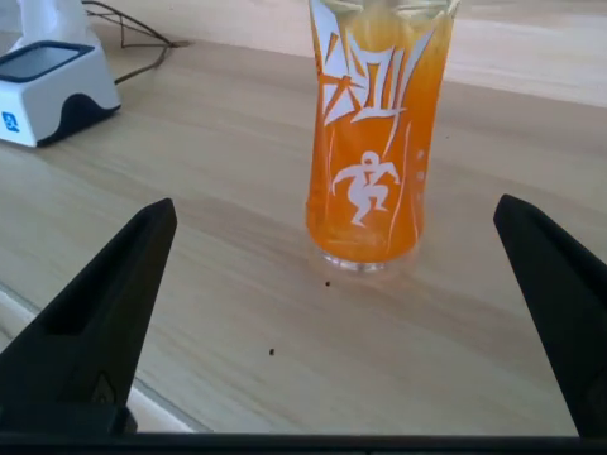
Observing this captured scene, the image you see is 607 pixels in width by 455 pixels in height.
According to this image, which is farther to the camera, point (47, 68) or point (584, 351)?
point (47, 68)

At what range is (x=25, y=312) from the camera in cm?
25.0

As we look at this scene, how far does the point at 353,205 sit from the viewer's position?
0.220 m

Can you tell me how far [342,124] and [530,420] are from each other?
0.164 metres

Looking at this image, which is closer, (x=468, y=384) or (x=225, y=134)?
(x=468, y=384)

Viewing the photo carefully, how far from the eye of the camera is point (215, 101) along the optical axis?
502mm

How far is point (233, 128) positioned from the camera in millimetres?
441

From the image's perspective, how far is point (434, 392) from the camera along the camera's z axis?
0.657 feet

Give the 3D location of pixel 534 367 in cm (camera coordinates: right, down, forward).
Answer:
(11.9, 7.2, 20.9)

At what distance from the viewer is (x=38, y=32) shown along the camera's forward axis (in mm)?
551

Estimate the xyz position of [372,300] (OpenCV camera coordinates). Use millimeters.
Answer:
(42, 44, 247)

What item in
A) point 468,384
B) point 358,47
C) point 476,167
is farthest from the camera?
point 476,167

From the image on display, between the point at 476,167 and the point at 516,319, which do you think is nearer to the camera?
the point at 516,319

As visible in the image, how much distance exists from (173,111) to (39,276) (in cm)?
26.8

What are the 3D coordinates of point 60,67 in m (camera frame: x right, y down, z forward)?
(-0.242, -0.159, 0.411)

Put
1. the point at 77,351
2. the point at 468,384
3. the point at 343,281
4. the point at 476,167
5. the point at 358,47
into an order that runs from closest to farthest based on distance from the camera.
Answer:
the point at 77,351 < the point at 358,47 < the point at 468,384 < the point at 343,281 < the point at 476,167

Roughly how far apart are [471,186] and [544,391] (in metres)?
0.180

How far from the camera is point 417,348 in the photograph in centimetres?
22.0

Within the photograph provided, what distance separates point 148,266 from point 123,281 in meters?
0.012

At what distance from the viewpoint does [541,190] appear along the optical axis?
328mm

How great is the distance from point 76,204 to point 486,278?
315mm

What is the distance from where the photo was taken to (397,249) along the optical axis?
0.236 m

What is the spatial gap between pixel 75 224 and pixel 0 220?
6.3cm
